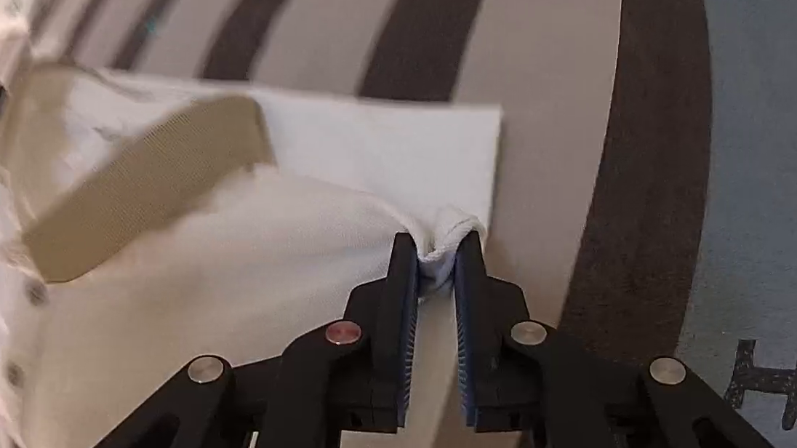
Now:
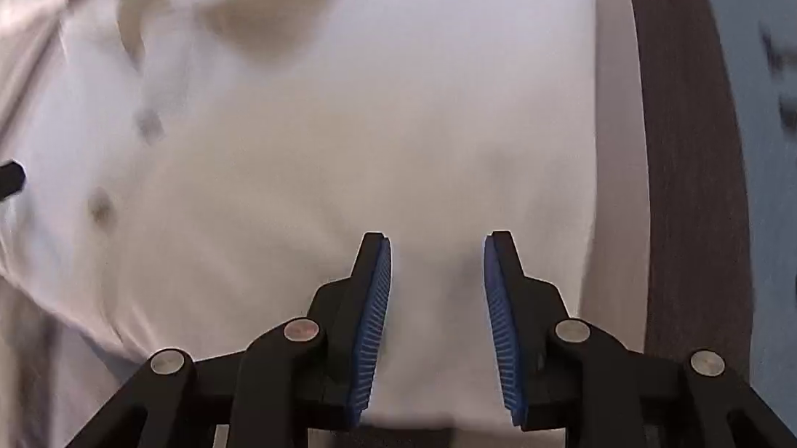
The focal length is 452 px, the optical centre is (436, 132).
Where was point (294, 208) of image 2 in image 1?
hidden
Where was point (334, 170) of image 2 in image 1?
hidden
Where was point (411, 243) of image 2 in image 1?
out of view
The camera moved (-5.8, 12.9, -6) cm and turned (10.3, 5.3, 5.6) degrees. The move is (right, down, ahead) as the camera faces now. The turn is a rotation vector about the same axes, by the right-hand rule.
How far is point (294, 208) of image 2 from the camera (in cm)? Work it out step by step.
Match in image 1: hidden, so can't triangulate
Depth by eye ≈ 14.4 cm
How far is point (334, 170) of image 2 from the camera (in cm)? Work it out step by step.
Match in image 1: hidden, so can't triangulate
Depth by eye ≈ 15.1 cm
